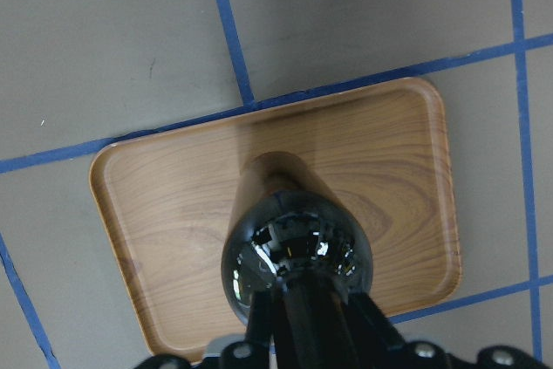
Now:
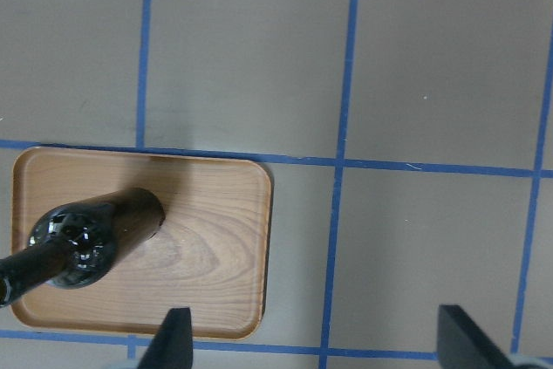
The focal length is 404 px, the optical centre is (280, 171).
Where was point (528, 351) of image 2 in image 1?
out of view
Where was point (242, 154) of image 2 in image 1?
[391, 73]
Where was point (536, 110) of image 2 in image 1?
out of view
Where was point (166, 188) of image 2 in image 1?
[301, 148]
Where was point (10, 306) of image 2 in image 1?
[146, 352]
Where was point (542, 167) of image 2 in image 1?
out of view
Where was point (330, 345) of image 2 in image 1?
[540, 275]
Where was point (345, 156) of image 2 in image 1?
[526, 35]
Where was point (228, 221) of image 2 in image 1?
[391, 166]
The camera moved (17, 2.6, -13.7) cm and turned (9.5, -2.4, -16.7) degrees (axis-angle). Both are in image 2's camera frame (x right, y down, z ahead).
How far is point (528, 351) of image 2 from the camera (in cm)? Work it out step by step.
In image 1: out of view, so can't triangulate
Depth ~ 51.4 cm
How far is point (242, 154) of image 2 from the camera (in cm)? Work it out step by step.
In image 1: (391, 73)
Lens distortion: small
Without the rotation = (391, 73) rotated by (-9.5, 2.4, 16.7) degrees = (421, 178)
Shift in x = 421 - 242 = 179 px
Pixels from centre = 421 - 280 = 141 px
Depth = (focal length * move right - pixels from centre * move ahead) / shift = (404 * 17 - 141 * (-13.7)) / 179 = (6868 - (-1931.7)) / 179 = 8799.7 / 179 = 49.2 cm
